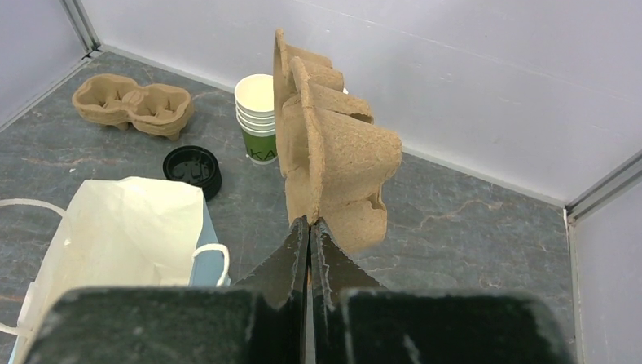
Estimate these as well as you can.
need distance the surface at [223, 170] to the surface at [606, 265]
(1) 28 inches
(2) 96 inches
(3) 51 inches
1
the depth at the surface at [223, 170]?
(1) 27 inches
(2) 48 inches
1
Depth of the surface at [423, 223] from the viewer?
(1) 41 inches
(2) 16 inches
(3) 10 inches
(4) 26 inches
4
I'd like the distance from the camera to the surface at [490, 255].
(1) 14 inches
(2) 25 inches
2
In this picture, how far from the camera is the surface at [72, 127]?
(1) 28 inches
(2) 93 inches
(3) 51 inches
1
